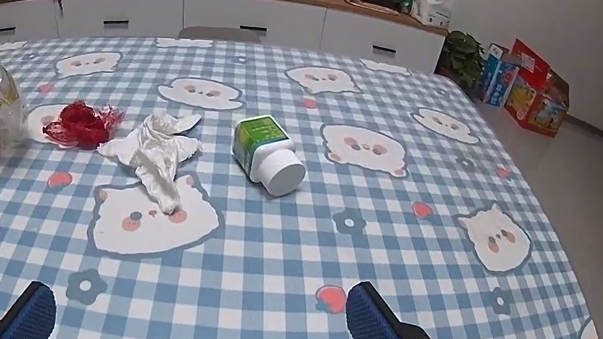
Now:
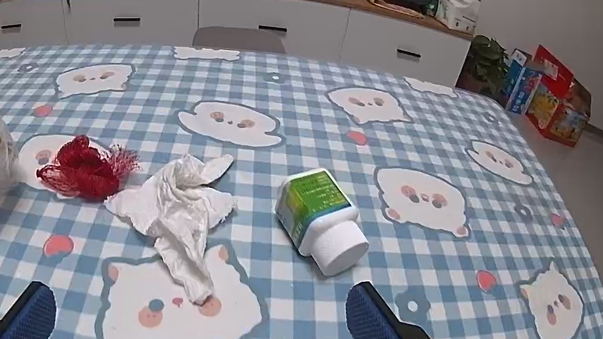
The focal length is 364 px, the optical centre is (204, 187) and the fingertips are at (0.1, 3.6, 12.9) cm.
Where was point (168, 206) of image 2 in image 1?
[147, 143]
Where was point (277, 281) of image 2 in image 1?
[232, 199]
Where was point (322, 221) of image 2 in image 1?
[264, 148]
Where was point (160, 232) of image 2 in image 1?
[140, 161]
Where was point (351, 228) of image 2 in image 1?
[288, 154]
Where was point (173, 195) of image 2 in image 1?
[150, 134]
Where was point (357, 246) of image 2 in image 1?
[292, 167]
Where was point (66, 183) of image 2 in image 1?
[66, 135]
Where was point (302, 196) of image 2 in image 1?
[249, 132]
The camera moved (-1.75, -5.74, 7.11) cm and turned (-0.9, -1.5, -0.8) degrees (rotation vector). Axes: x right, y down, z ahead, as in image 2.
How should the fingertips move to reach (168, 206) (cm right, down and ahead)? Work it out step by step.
Same point in image 1: (147, 143)
Lens distortion: small
With the camera's turn undone = (147, 143) rotated by (0.9, 1.5, 0.8) degrees = (157, 137)
Shift in y = 137 - 206 = -69 px
Pixels from centre = 137 - 187 = -50 px
Depth = (focal length · move down - pixels from centre · move ahead) / shift = (364 · (-5.74) - (-50) · 7.11) / (-69) = (-2089.36 - (-355.5)) / (-69) = -1733.86 / (-69) = 25.1 cm
Right of the camera = (x - centre x) · depth / focal length = (168 - 204) · 25.1 / 364 = -2.5 cm
Down from the camera = (y - centre y) · depth / focal length = (206 - 187) · 25.1 / 364 = 1.3 cm
From the fingertips = (right, down, depth) - fingertips = (-2.5, 1.3, 25.1) - (0.1, 3.6, 12.9) = (-2.6, -2.3, 12.2) cm
Between the fingers? no
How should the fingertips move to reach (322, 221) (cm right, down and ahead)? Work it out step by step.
Same point in image 1: (264, 148)
Lens distortion: small
With the camera's turn undone = (264, 148) rotated by (0.9, 1.5, 0.8) degrees = (275, 143)
Shift in y = 143 - 221 = -78 px
Pixels from centre = 143 - 187 = -44 px
Depth = (focal length · move down - pixels from centre · move ahead) / shift = (364 · (-5.74) - (-44) · 7.11) / (-78) = (-2089.36 - (-312.84)) / (-78) = -1776.52 / (-78) = 22.8 cm
Right of the camera ≈ 7.7 cm
Down from the camera ≈ 2.3 cm
From the fingertips = (right, down, depth) - fingertips = (7.7, 2.3, 22.8) - (0.1, 3.6, 12.9) = (7.6, -1.3, 9.9) cm
Between the fingers? no
